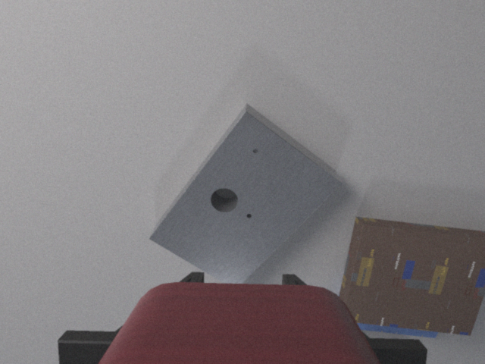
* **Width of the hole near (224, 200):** 1 in
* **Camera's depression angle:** 64 degrees
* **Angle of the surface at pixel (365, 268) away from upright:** 79 degrees
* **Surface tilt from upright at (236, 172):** 90 degrees
